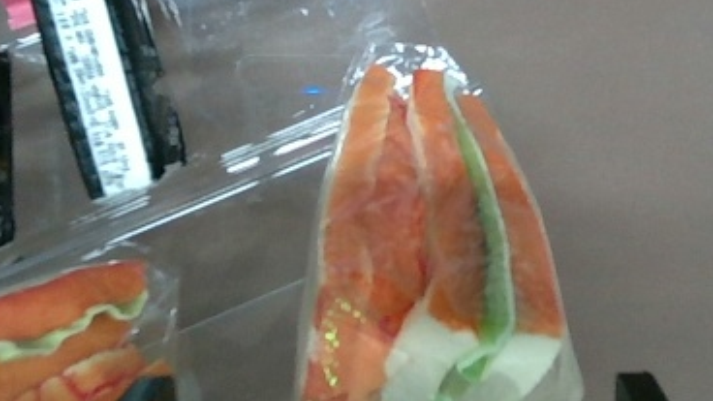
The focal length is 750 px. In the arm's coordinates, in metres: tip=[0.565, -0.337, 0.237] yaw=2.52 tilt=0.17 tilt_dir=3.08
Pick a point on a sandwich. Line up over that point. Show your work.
Sandwich: pixel (427, 301)
Spot straight below the gripper: (402, 376)
Gap right in the picture ~ 0.005 m
Gap up in the picture ~ 0.018 m
Picture right, in the arm's axes = (cos(yaw), sin(yaw)) = (cos(2.52), sin(2.52)) = (-0.813, 0.582)
Picture up, in the arm's axes = (-sin(yaw), cos(yaw)) = (-0.582, -0.813)
Move = gap right * picture right + gap up * picture up = 0.005 * (-0.813, 0.582) + 0.018 * (-0.582, -0.813) = (-0.015, -0.012) m
New position = tip + move = (0.565, -0.337) + (-0.015, -0.012) = (0.550, -0.349) m
Length of the move = sqrt((-0.015)**2 + (-0.012)**2) = 0.019 m
Lined up to begin with (within 0.02 m)? 0.019 < 0.02, so yes
